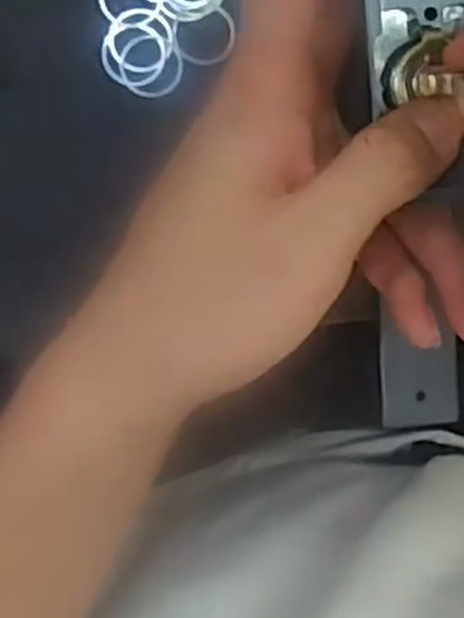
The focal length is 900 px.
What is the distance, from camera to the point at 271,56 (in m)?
0.238

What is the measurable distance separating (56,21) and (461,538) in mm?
258

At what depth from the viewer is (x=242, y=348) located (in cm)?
24.7

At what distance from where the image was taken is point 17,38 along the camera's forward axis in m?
0.326

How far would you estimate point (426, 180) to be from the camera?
0.247 m

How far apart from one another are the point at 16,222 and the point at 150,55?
81 mm

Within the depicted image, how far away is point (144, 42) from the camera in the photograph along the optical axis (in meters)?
0.327

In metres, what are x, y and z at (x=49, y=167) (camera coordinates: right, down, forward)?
(-0.068, -0.054, 0.344)

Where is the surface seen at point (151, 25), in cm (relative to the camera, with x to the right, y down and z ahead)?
(-3.0, -10.5, 32.5)

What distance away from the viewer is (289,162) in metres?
0.243

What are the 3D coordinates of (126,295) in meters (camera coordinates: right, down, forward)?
(-0.029, -0.005, 0.261)

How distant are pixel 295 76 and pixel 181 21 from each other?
0.103 meters

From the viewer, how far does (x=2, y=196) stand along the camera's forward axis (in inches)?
13.67

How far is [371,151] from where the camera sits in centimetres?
23.7

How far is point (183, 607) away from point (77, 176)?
168mm

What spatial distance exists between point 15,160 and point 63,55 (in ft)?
0.143

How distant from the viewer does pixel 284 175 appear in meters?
0.244
